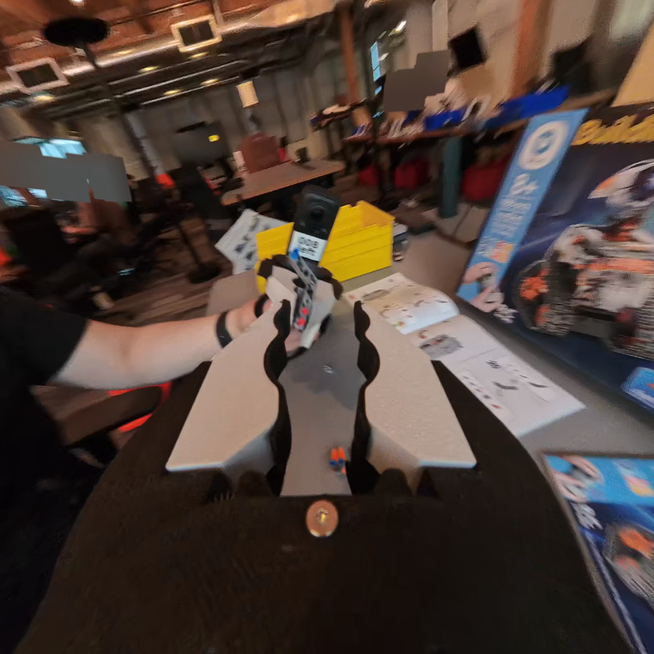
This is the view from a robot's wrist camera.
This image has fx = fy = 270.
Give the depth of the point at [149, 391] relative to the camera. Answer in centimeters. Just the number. 58.7
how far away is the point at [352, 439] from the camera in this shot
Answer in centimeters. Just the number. 29.6
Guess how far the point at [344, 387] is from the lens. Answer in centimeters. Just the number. 35.6
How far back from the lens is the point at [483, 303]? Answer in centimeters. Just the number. 37.6
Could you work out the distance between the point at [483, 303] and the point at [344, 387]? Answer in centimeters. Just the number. 22.3
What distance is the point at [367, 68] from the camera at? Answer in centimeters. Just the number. 486.1
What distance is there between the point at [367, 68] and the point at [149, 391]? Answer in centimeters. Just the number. 645.8
